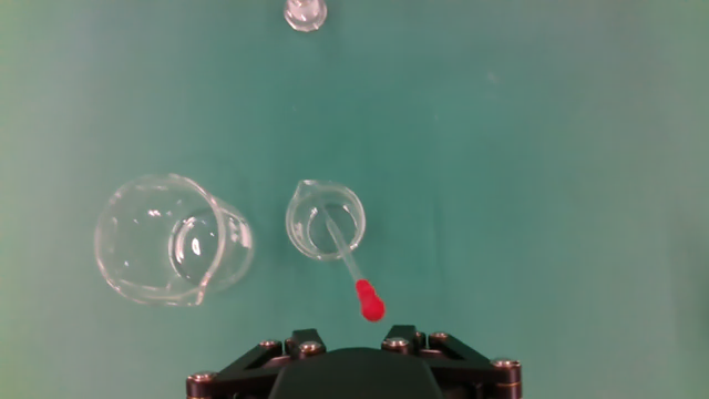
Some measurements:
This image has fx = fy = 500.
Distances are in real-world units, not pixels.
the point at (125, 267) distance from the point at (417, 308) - 25.3 centimetres
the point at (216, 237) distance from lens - 43.6 centimetres
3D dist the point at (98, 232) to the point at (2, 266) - 8.9 centimetres
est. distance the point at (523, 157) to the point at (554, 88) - 7.1 centimetres
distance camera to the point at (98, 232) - 44.0 centimetres
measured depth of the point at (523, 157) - 44.3 centimetres
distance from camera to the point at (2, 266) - 43.7 centimetres
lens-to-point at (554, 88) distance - 45.1 centimetres
